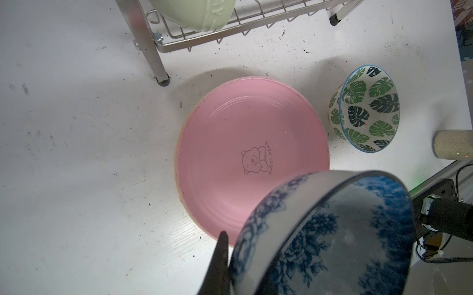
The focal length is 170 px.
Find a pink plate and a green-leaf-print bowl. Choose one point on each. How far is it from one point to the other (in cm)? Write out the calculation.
Pink plate: pixel (243, 153), depth ≈ 22.6 cm
Green-leaf-print bowl: pixel (368, 109), depth ≈ 29.1 cm
Gap across the image ≈ 23.2 cm
Depth gap = 29.1 - 22.6 = 6.5 cm
Distance = sqrt(gap across the image^2 + depth gap^2) = sqrt(23.2^2 + 6.5^2) = 24.1 cm
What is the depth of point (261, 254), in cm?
5.7
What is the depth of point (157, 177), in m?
0.215
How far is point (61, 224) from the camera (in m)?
0.186
